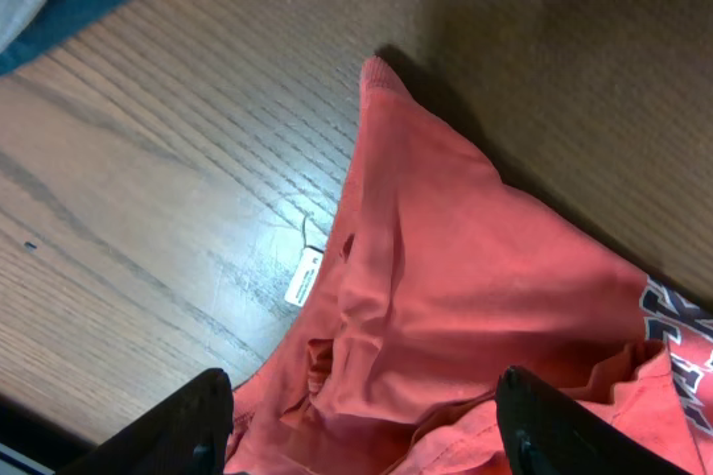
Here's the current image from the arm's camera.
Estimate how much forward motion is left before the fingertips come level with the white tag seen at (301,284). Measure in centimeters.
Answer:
Something like 10.9 cm.
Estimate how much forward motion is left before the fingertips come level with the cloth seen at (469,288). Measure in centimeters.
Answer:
Something like 8.1 cm.
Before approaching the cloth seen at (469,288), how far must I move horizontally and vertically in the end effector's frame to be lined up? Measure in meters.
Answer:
The in-plane displacement from the gripper axis to the cloth seen at (469,288) amounts to 0.044 m to the right and 0.026 m down.
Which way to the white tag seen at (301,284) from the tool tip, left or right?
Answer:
Left.
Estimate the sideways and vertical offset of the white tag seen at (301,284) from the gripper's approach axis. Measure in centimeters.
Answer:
Go 3.1 cm to the left and 4.1 cm down.
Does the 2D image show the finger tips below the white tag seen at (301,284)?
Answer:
Yes.
